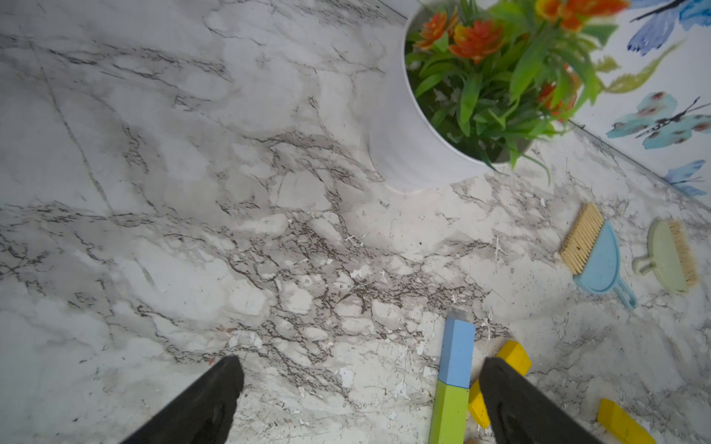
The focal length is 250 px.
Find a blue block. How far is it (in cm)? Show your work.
Position in the image: (457, 344)
Edge pixels: (442, 350), (472, 354)
Apparent span = √((472 − 442)² + (354 − 350)²) = 30 px
Physical span ≈ 3.2 cm
Depth = focal length × physical span / apparent span = 250 × 3.2 / 30 = 26.7 cm
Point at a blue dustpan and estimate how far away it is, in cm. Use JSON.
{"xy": [598, 279], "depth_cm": 36.5}
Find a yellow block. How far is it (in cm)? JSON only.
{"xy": [613, 417], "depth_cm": 31.8}
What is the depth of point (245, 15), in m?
0.259
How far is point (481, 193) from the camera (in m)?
0.325
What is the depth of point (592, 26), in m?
0.115
